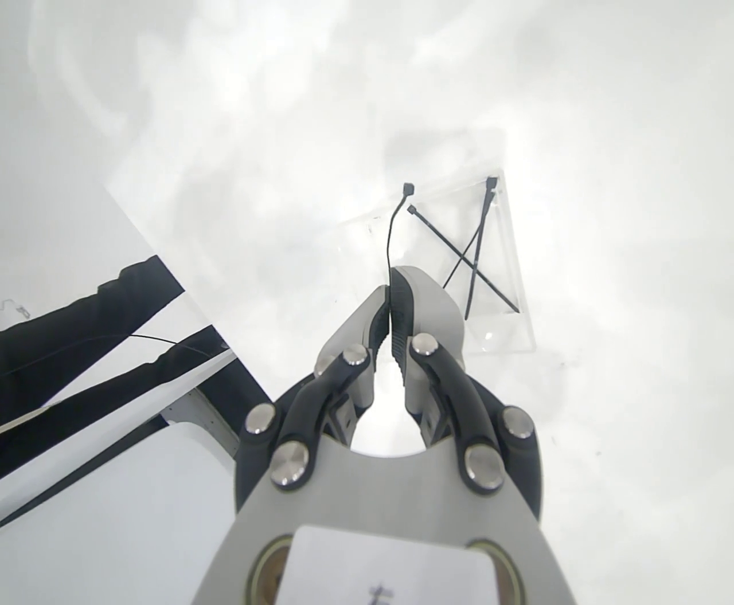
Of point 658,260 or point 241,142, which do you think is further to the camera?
point 241,142

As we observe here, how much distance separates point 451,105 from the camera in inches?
5.51

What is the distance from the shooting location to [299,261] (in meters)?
0.210

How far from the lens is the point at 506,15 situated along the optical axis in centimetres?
12.2

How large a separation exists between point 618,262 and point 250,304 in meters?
0.281

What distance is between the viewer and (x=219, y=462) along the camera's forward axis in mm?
301

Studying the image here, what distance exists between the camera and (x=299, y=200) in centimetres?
19.1

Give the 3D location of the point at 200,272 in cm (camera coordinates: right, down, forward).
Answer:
(-18.8, -1.0, 25.5)

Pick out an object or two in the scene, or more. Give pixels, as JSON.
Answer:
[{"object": "clear flat tray", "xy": [518, 334]}, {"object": "thin black zip tie", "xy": [390, 235]}]

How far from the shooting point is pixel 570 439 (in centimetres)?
17.9

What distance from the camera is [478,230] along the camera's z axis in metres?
0.155

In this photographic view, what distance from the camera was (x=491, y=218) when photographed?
0.151 meters

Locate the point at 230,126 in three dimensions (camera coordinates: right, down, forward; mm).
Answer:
(-118, -117, 190)

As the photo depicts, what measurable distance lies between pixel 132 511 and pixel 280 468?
334mm

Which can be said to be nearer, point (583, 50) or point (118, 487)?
point (583, 50)

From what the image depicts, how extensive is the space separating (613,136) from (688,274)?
7.9cm

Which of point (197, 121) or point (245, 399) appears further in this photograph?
point (245, 399)

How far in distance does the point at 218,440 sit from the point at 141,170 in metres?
0.587
